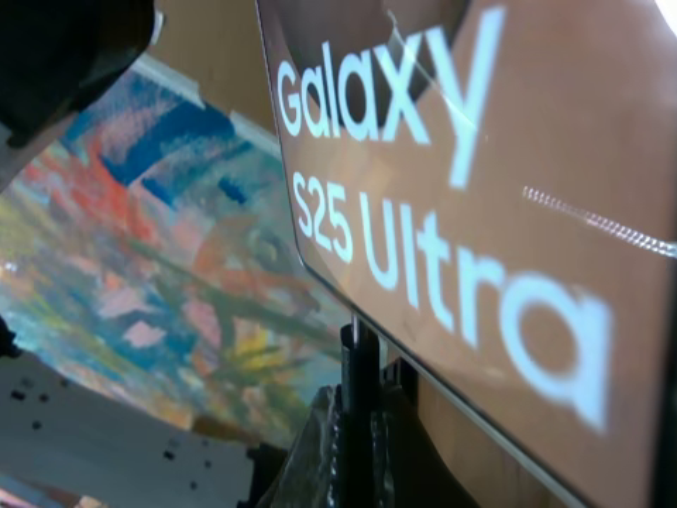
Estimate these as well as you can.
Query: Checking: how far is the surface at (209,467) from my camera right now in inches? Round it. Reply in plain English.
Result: About 14 inches from the camera.
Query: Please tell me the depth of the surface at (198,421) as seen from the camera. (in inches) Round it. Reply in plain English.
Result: The camera is 66 inches from the surface at (198,421).
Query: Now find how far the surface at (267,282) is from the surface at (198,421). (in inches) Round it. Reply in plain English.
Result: Approximately 35 inches.
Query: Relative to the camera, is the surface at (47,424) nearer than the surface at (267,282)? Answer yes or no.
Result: yes
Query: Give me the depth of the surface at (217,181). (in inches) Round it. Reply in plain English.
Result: Maybe 35 inches.
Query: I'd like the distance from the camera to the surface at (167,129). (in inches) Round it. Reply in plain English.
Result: Roughly 32 inches from the viewpoint.
